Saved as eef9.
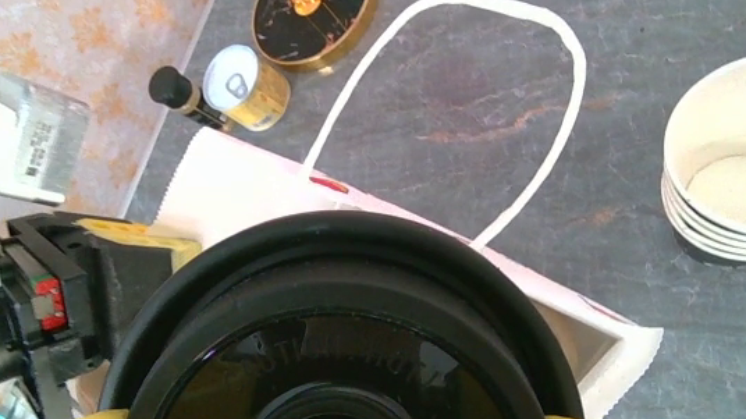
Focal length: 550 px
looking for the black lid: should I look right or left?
left

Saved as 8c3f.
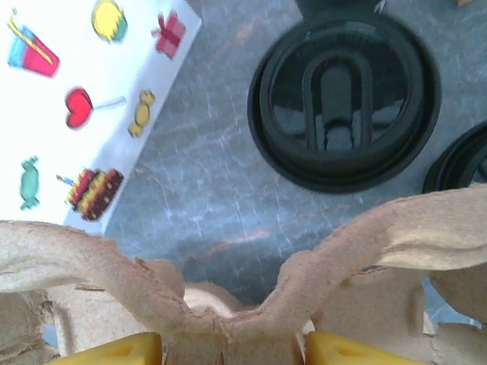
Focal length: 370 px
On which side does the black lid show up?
right

